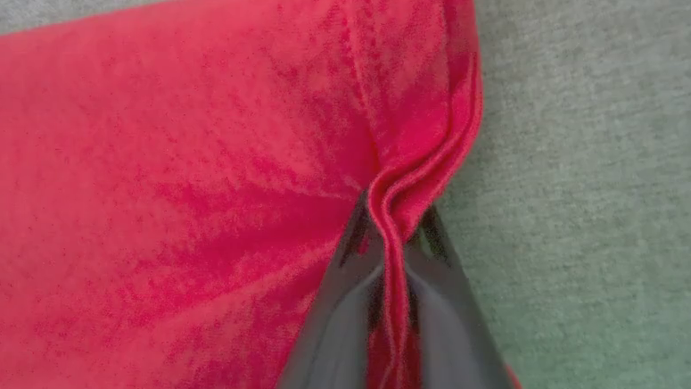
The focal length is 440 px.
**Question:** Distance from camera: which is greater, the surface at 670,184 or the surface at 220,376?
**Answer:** My answer is the surface at 220,376.

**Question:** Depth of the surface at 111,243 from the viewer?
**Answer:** Its depth is about 11.2 centimeters.

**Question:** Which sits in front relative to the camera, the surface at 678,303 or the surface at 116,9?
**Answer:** The surface at 678,303, it seems.

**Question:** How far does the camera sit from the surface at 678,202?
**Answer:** Depth: 8.0 centimeters.

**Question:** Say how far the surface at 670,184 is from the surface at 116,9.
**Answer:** Around 13.6 centimeters, point to point.

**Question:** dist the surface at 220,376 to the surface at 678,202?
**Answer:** About 10.4 centimeters.

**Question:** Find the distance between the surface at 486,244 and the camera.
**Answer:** Somewhere near 9.3 centimeters.

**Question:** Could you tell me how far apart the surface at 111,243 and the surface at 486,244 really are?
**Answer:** Approximately 8.7 centimeters.

